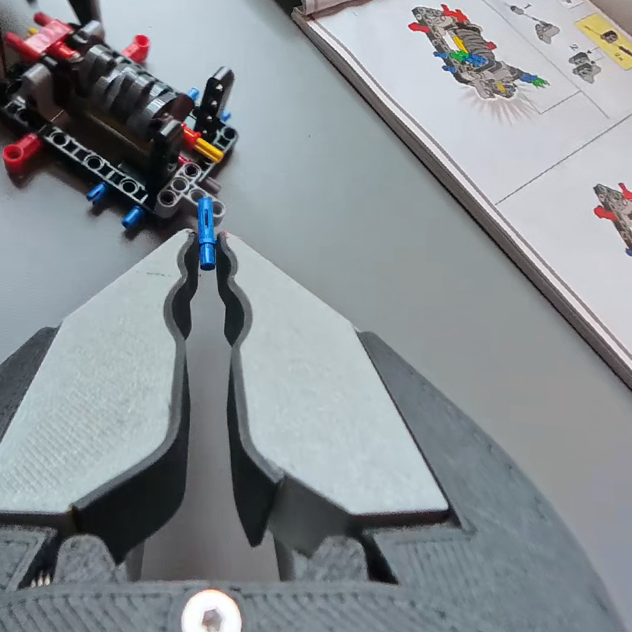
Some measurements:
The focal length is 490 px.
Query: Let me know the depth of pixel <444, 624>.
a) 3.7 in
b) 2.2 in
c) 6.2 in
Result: b
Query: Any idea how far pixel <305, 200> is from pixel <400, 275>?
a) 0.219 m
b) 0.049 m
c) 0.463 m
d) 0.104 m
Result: b
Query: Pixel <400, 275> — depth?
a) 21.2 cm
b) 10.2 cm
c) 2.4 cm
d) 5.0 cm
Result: a
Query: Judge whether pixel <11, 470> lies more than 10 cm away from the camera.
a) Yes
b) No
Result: b
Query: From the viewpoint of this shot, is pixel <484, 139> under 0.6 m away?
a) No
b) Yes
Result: b
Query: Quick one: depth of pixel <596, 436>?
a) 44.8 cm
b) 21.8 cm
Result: b
